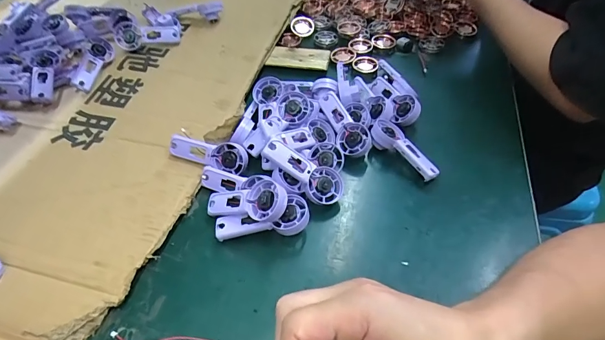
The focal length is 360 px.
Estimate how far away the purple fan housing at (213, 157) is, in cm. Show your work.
Edges: (170, 140), (248, 162)
Physical span ~ 9.3 cm
Span in pixels = sqrt((248 - 170)**2 + (162 - 140)**2) = 81 px
Distance from the camera = focal length * physical span / span in pixels = 360 * 9.3 / 81 = 41.3 cm
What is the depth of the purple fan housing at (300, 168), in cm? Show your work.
Edges: (261, 152), (341, 195)
Physical span ~ 9.6 cm
Span in pixels = sqrt((341 - 261)**2 + (195 - 152)**2) = 91 px
Distance from the camera = focal length * physical span / span in pixels = 360 * 9.6 / 91 = 38.0 cm
